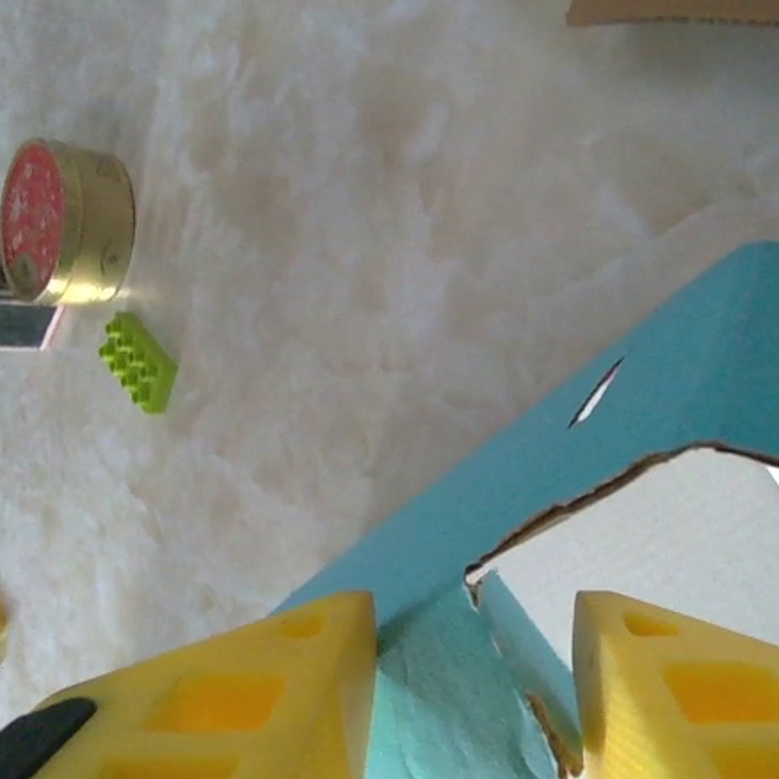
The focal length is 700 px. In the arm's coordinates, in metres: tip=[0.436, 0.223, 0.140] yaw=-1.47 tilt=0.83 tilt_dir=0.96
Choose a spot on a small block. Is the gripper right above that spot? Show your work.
Small block: at (137, 363)
Spot straight below the gripper: (476, 625)
Error right in the image: about -0.328 m
Error up in the image: about 0.050 m
Image right, in the arm's axes = (cos(yaw), sin(yaw)) = (cos(-1.47), sin(-1.47)) = (0.101, -0.995)
Image up, in the arm's axes = (-sin(yaw), cos(yaw)) = (0.995, 0.101)
Move = error right * image right + error up * image up = -0.328 * (0.101, -0.995) + 0.050 * (0.995, 0.101) = (0.017, 0.331) m
Goal = tip + move = (0.436, 0.223) + (0.017, 0.331) = (0.453, 0.554) m
Distance to move = sqrt(0.017^2 + 0.331^2) = 0.331 m
Lined up (within 0.02 m)? 0.331 >= 0.02, so no
